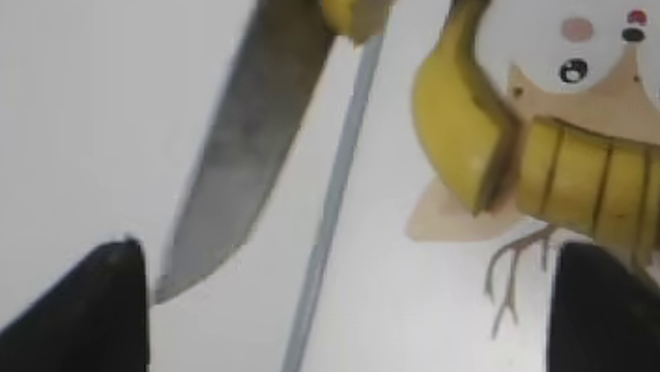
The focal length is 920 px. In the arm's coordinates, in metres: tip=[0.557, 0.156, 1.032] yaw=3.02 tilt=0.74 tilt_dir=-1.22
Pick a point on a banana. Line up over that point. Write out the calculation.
Banana: pixel (466, 128)
Going straight down, the gripper lands at: (595, 329)
Offset right in the picture ≈ -0.038 m
Offset up in the picture ≈ 0.074 m
Picture right, in the arm's axes = (cos(yaw), sin(yaw)) = (cos(3.02), sin(3.02)) = (-0.993, 0.121)
Picture up, in the arm's axes = (-sin(yaw), cos(yaw)) = (-0.121, -0.993)
Move = offset right × picture right + offset up × picture up = -0.038 × (-0.993, 0.121) + 0.074 × (-0.121, -0.993) = (0.029, -0.078) m
Goal = tip + move = (0.557, 0.156) + (0.029, -0.078) = (0.586, 0.078) m
Length of the move = √(0.029² + (-0.078)²) = 0.083 m
Already lined up (within 0.02 m)? 0.083 ≥ 0.02, so no
